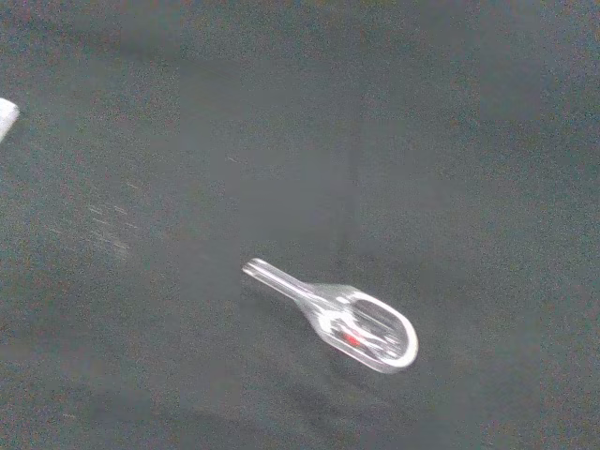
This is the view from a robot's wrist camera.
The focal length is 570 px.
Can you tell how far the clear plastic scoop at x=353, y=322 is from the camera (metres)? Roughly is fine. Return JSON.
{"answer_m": 0.34}
